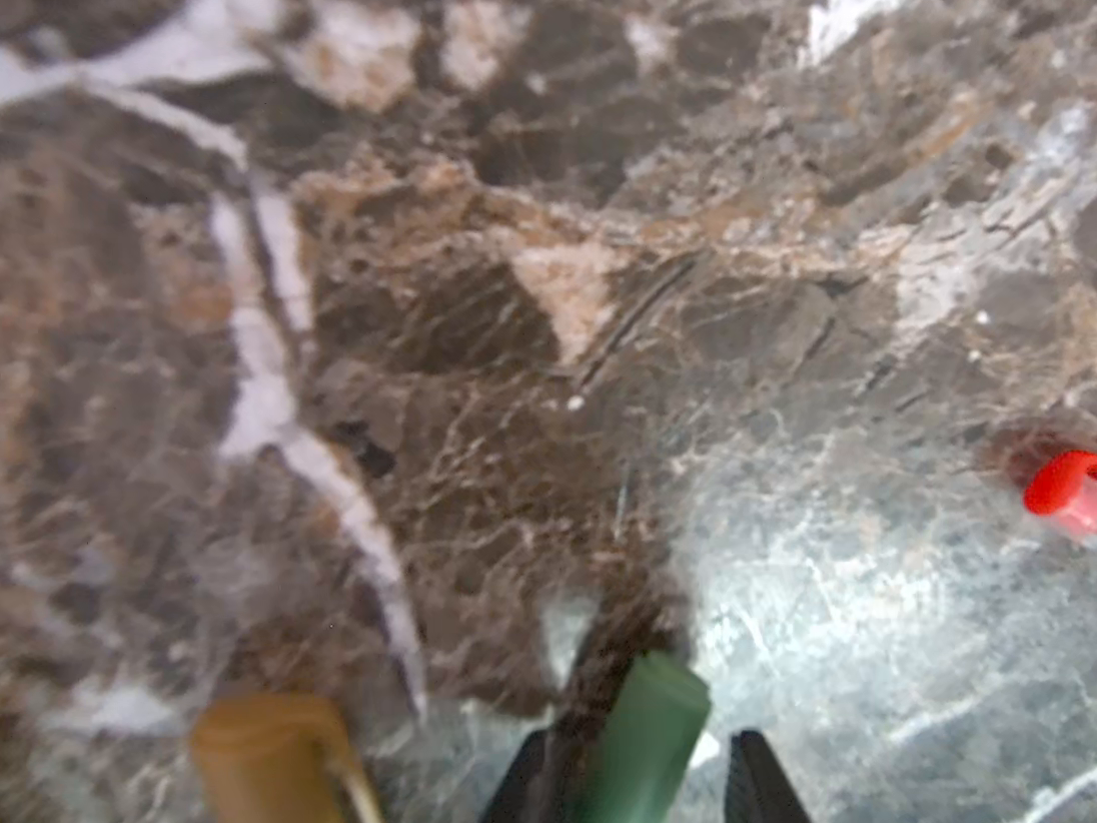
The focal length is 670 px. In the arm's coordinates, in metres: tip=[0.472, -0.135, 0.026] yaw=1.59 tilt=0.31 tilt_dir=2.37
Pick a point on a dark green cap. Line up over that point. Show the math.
Dark green cap: at (633, 784)
Going straight down, the gripper lands at: (646, 764)
Gap right in the image ≈ -0.002 m
Gap up in the image ≈ -0.001 m
Image right, in the arm's axes = (cos(yaw), sin(yaw)) = (cos(1.59), sin(1.59)) = (-0.019, 1.000)
Image up, in the arm's axes = (-sin(yaw), cos(yaw)) = (-1.000, -0.019)
Move = gap right * image right + gap up * image up = -0.002 * (-0.019, 1.000) + (-0.001) * (-1.000, -0.019) = (0.001, -0.002) m
Goal = tip + move = (0.472, -0.135) + (0.001, -0.002) = (0.473, -0.137) m
Distance to move = sqrt(0.001^2 + (-0.002)^2) = 0.002 m
Lined up before moving (within 0.02 m)? 0.002 < 0.02, so yes
